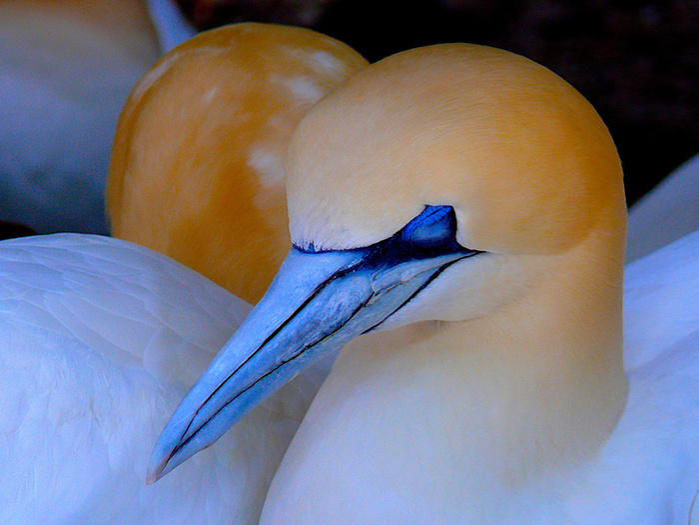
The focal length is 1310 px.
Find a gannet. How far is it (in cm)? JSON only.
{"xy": [219, 147], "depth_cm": 42.3}
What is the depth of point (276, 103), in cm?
42.5
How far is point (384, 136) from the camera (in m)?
0.258
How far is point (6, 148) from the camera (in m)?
0.533
